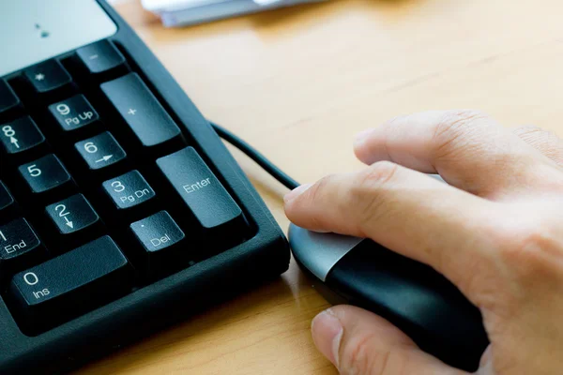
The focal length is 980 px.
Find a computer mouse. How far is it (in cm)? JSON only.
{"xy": [394, 293], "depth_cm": 29.0}
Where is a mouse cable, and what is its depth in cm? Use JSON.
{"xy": [255, 157], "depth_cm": 35.3}
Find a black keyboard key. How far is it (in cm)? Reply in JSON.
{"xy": [70, 283], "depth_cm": 29.3}
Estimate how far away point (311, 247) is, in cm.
31.0
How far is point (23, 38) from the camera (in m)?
0.366
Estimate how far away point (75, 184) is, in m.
0.316
